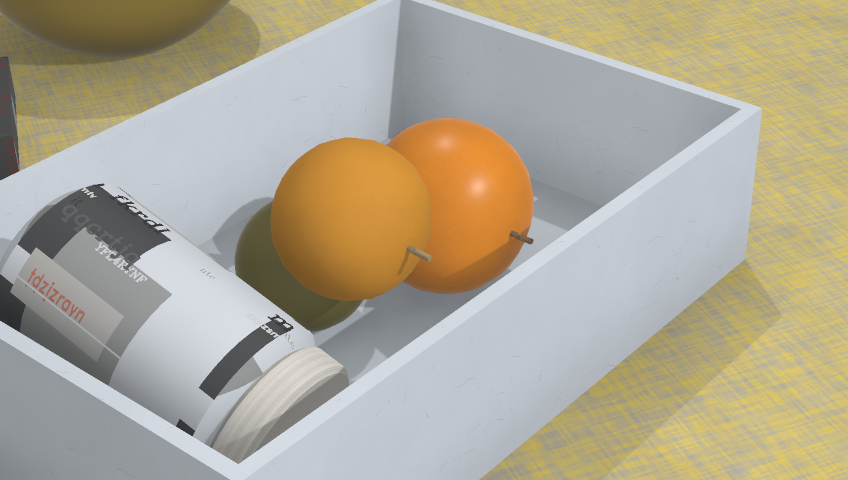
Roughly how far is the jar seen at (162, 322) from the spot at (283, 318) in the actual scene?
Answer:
Approximately 4.2 cm
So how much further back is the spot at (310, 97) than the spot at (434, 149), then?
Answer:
Approximately 10.2 cm
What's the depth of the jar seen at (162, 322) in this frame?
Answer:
Approximately 51.1 cm
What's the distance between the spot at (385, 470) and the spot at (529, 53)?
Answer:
Approximately 26.0 cm
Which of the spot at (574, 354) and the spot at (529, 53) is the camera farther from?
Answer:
The spot at (529, 53)
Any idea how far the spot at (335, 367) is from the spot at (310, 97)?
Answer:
Approximately 22.2 cm
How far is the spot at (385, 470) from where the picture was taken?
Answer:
Approximately 50.4 cm
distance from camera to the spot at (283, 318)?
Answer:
Approximately 52.6 cm
